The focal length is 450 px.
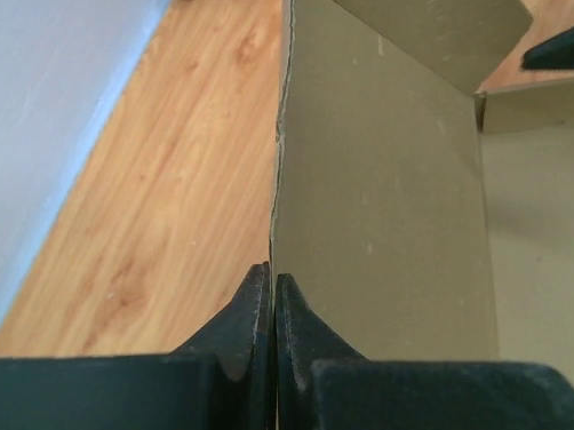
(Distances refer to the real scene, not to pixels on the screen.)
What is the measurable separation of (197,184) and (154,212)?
0.058m

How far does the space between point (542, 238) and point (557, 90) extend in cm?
10.2

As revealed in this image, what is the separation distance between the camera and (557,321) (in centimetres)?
30.9

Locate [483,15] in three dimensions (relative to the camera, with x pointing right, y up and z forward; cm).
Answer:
(11.3, 11.5, 26.0)

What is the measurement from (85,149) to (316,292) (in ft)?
1.572

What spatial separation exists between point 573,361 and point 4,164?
0.566m

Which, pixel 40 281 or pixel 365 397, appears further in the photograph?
pixel 40 281

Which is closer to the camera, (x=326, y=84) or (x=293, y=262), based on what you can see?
(x=293, y=262)

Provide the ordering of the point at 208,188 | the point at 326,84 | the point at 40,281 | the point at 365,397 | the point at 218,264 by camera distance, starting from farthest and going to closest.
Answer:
the point at 40,281 > the point at 208,188 > the point at 218,264 > the point at 326,84 > the point at 365,397

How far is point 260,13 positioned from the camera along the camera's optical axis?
531 millimetres

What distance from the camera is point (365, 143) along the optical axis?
0.722 feet

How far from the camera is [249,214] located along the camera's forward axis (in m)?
0.452

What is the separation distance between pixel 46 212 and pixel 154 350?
24.1cm

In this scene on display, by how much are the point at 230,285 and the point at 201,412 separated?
407 millimetres

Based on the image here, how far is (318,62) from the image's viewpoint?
0.201 metres

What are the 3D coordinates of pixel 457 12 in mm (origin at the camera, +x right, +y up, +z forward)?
(95, 113, 252)

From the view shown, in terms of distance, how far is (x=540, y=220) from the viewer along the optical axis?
0.323 metres

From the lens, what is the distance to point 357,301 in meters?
0.199

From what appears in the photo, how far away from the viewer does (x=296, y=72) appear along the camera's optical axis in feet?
0.620

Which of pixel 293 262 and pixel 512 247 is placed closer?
pixel 293 262

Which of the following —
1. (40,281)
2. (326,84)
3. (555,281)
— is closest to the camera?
(326,84)

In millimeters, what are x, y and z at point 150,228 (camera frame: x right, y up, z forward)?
(-151, -15, 489)

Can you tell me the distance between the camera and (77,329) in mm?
480
